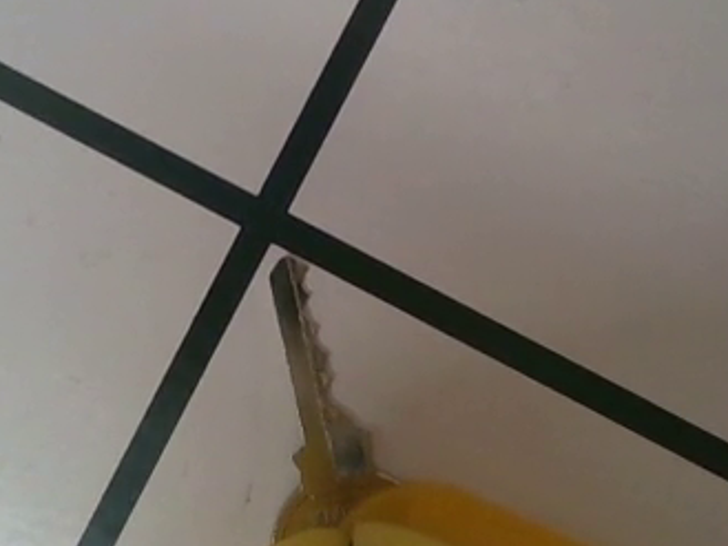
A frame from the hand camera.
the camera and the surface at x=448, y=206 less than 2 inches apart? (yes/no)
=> No
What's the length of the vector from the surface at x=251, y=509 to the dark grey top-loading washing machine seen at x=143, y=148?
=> Can't see any dark grey top-loading washing machine
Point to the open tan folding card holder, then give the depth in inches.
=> Not in the image
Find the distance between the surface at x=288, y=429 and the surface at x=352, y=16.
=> Approx. 1.9 inches
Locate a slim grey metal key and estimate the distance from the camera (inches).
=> x=306, y=381, 4.0 inches
